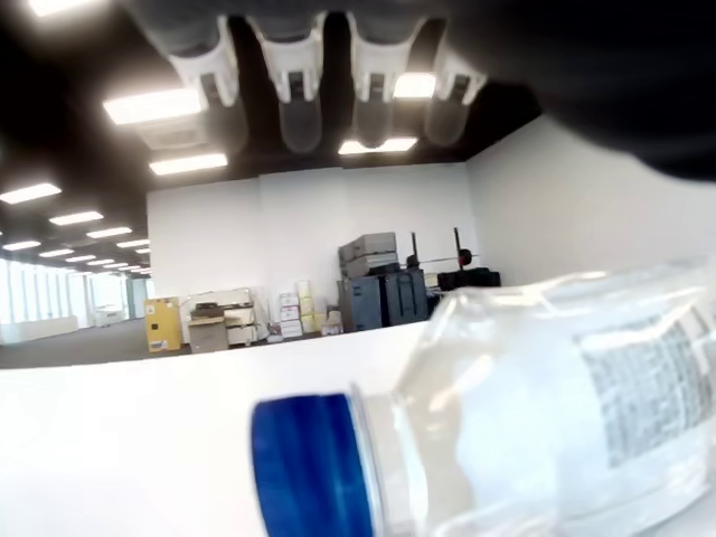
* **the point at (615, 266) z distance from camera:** 13.7 feet
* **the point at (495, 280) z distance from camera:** 21.1 feet
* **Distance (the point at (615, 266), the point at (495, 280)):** 7.8 feet
